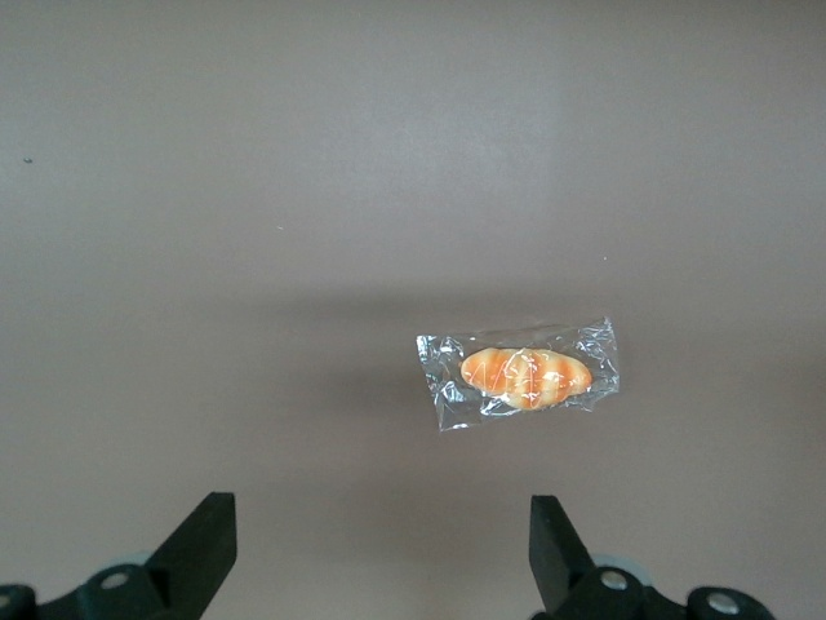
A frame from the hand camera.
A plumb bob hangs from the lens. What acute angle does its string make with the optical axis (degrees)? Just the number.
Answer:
11
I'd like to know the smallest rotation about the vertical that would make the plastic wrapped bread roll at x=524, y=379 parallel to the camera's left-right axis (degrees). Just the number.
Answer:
2
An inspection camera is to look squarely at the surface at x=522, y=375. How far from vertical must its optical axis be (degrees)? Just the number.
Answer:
9
